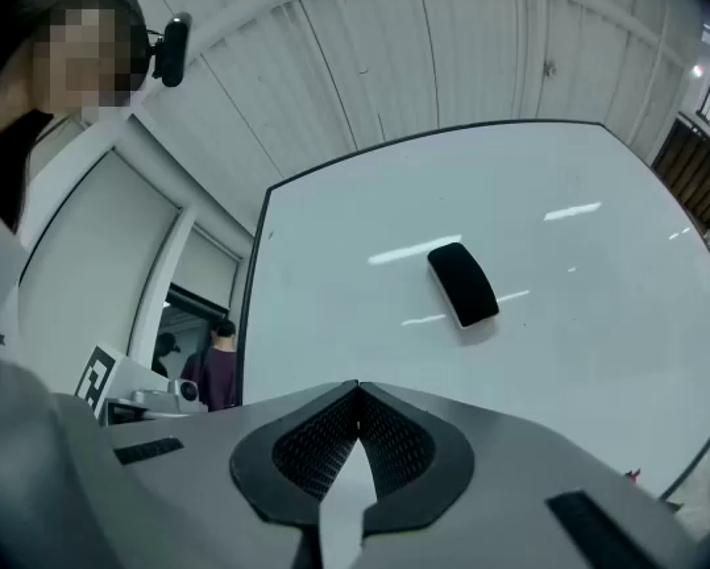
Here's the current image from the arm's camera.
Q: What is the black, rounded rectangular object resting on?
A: It is resting on a shiny white board.
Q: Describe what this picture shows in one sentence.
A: A wide-angle view over a gripper shows a white board with a black eraser-like object on it, with people off to the left and a pale panelled surface beyond.
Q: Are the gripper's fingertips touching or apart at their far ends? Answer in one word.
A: Touching
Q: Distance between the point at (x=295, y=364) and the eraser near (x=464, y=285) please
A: 25.6 cm.
